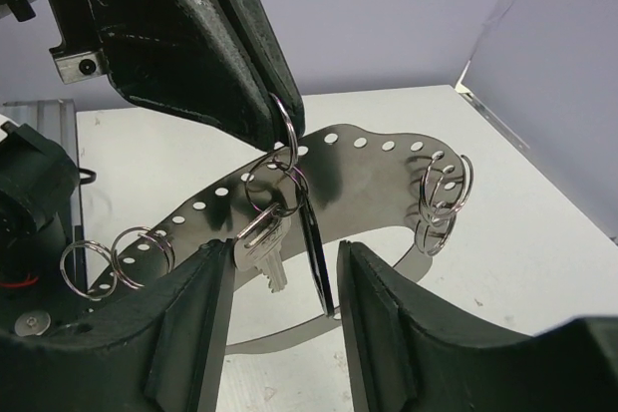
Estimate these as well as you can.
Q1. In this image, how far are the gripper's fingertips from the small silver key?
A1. 0.4 inches

